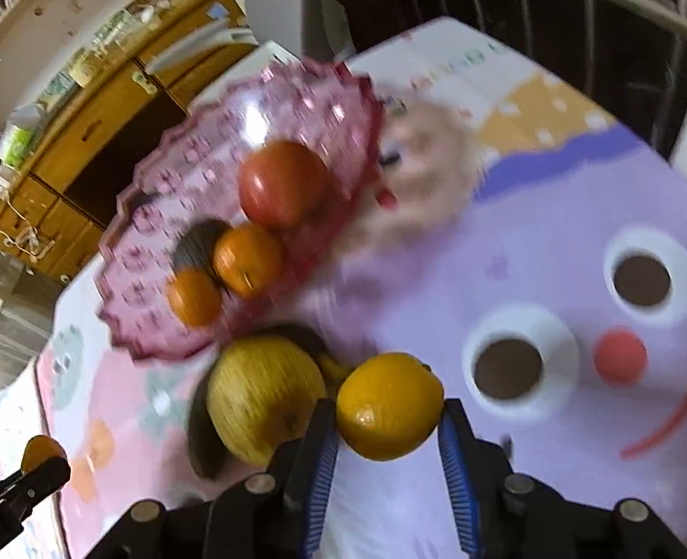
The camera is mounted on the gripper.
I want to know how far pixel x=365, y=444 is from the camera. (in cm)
10.7 centimeters
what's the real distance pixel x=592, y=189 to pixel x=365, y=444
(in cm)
22.5 centimeters
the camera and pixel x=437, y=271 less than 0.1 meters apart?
no
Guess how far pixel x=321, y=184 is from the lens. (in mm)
256 millimeters
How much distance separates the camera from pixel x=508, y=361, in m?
0.199 meters
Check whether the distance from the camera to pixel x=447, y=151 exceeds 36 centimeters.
no
